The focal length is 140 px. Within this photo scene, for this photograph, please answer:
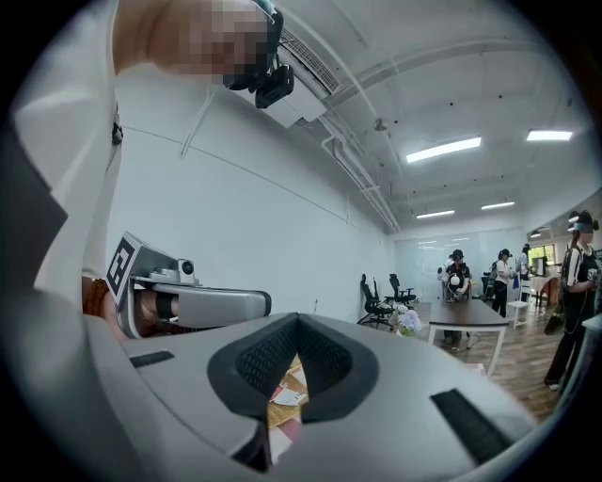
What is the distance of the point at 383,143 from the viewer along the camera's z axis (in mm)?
2070

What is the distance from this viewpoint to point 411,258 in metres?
3.964

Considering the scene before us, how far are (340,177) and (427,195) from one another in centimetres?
316.3

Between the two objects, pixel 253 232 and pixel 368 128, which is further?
pixel 368 128

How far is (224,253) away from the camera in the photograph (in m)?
1.035

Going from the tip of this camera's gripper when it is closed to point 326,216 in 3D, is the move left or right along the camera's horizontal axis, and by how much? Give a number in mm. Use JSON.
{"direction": "right", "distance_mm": 431}

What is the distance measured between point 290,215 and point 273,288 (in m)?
0.792

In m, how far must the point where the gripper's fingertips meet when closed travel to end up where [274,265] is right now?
1.269

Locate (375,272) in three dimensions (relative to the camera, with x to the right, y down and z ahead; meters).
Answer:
(2.035, 0.845, 3.386)

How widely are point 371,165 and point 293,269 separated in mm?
2433

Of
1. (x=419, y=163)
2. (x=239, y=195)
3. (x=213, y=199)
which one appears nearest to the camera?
(x=213, y=199)

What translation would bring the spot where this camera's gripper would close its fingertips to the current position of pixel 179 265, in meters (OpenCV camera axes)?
(-0.143, -0.022, 0.040)

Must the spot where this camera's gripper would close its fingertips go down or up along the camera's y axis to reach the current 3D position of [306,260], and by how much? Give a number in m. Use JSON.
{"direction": "down", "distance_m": 0.183}

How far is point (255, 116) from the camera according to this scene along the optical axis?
4.296ft

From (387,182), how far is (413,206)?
5.745 feet

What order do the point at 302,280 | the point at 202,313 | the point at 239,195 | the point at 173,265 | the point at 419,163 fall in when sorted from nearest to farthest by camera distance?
the point at 202,313 → the point at 173,265 → the point at 239,195 → the point at 302,280 → the point at 419,163

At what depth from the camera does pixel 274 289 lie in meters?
1.316

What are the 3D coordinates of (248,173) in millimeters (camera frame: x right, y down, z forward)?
(-467, -633, 1236)

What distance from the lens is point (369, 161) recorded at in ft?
7.427

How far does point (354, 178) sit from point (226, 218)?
6.524 ft

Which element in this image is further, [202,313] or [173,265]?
[173,265]

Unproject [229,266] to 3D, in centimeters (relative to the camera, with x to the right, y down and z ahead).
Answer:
(-54.5, 21.1, 104.8)

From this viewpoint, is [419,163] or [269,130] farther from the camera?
[419,163]

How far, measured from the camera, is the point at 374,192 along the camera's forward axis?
8.442ft

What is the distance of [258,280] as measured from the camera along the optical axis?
121.2cm

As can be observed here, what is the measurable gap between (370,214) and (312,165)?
229.1cm

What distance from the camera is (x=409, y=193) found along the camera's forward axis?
3.570 meters
